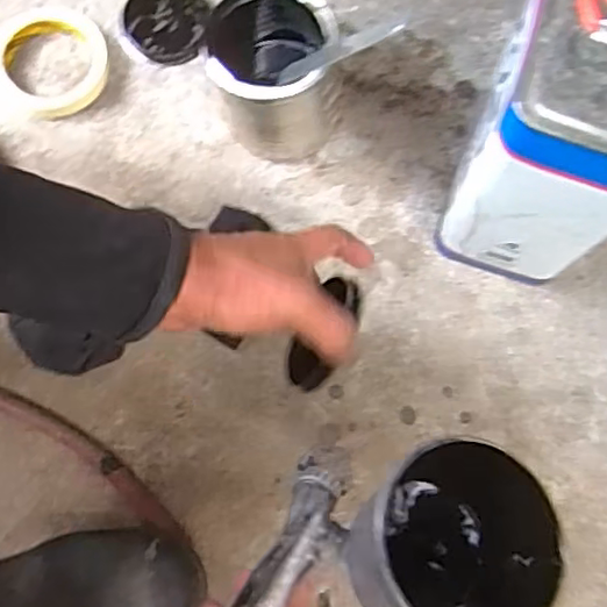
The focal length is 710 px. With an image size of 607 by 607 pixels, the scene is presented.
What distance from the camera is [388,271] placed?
0.585 metres

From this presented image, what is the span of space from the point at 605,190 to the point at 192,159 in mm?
358

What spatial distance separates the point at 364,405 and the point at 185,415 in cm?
14.0

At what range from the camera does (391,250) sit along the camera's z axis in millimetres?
586

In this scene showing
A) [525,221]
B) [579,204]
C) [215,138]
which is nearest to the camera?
[579,204]

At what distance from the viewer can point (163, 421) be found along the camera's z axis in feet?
1.854

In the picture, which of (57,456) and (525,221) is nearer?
(525,221)

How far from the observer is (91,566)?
50.2 cm

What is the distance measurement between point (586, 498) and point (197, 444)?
0.982 feet

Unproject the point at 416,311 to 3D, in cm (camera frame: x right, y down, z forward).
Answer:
(9.3, 0.6, 57.8)

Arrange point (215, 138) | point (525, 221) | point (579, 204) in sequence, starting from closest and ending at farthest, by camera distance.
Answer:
point (579, 204) → point (525, 221) → point (215, 138)

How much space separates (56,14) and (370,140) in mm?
303

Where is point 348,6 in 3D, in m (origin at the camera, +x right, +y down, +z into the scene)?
(0.042, -0.277, 0.641)

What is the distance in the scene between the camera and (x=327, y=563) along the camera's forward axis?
1.766ft

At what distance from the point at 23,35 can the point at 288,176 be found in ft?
0.878

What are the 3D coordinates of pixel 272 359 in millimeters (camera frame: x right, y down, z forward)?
(-24, 44, 572)

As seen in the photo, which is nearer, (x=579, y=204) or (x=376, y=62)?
(x=579, y=204)

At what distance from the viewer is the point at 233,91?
0.510 meters

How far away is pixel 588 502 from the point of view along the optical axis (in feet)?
1.769

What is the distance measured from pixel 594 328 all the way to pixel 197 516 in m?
0.346

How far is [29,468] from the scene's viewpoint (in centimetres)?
55.4

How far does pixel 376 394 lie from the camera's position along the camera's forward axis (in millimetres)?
565

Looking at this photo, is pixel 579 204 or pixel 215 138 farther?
pixel 215 138
